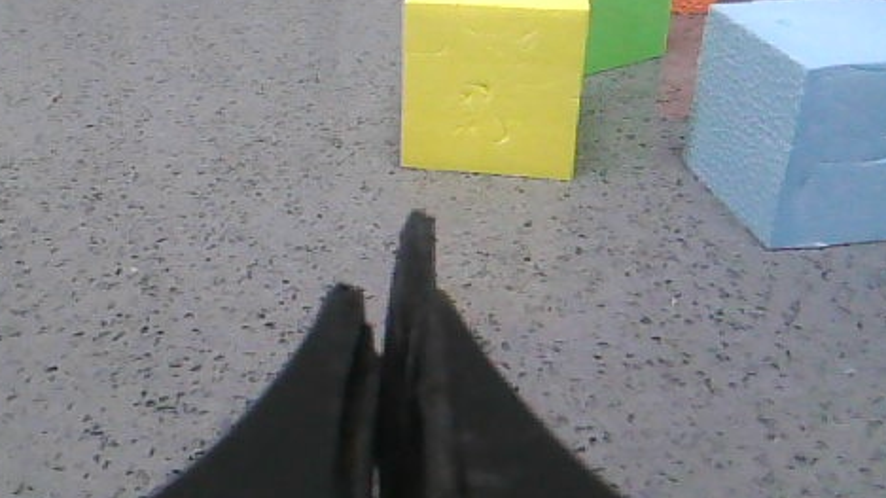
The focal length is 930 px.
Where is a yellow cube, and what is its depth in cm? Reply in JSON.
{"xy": [495, 25], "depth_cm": 30.1}
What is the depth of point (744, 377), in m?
0.23
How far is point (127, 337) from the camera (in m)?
0.24
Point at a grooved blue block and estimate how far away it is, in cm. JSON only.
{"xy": [839, 114], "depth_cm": 26.5}
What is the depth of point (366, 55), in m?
0.43
